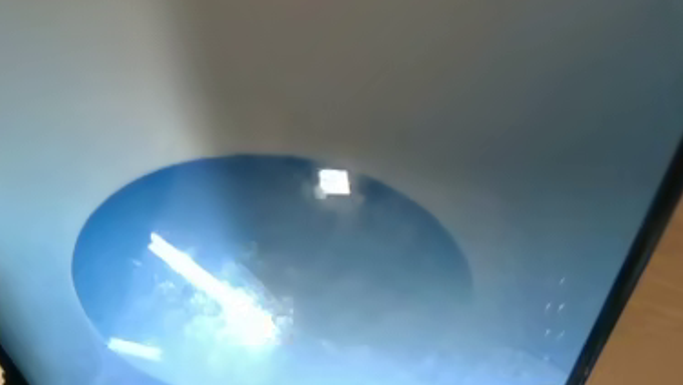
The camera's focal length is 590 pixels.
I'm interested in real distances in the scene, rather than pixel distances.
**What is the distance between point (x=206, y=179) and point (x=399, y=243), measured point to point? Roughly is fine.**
1 in.

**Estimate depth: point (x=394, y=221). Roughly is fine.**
3 in.

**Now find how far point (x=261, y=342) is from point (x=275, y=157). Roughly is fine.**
1 in.

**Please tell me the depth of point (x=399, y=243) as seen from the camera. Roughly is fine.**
3 in.

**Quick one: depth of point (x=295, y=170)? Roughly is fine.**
3 in.

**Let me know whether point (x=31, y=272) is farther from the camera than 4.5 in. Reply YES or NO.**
NO.

